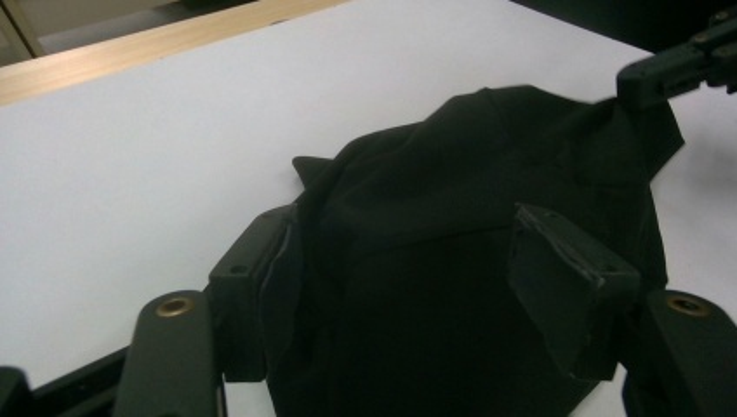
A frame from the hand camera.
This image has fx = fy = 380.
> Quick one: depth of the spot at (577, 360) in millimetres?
The depth is 67 mm.
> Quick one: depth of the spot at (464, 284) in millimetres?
The depth is 178 mm.
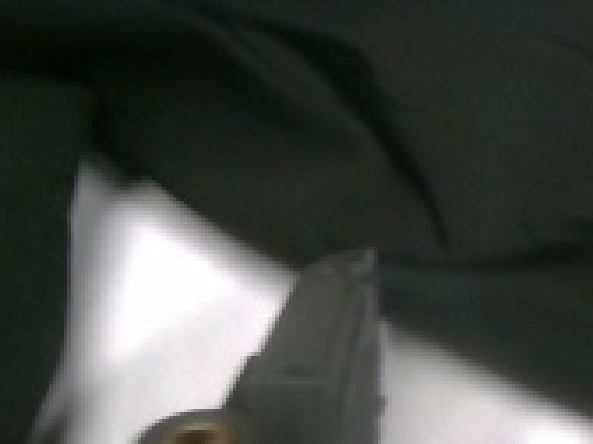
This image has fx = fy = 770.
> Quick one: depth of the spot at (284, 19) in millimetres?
The depth is 172 mm.
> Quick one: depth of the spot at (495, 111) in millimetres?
The depth is 166 mm.
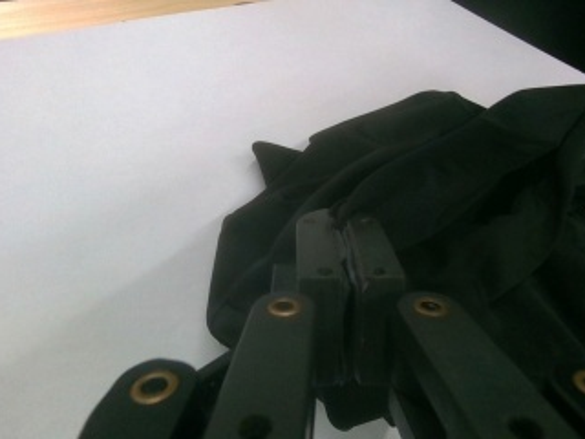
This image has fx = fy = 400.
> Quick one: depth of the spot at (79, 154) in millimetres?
The depth is 224 mm.
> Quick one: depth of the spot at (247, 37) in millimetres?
The depth is 342 mm.
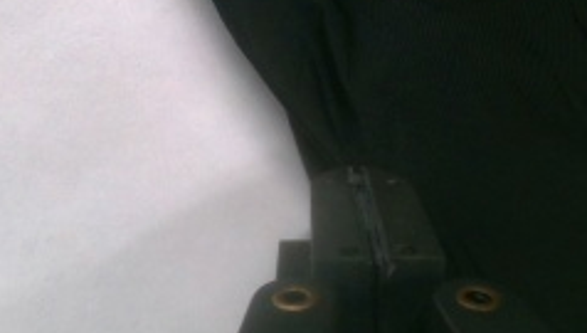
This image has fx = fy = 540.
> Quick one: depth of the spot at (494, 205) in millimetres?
The depth is 114 mm.
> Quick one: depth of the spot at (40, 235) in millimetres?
The depth is 108 mm.
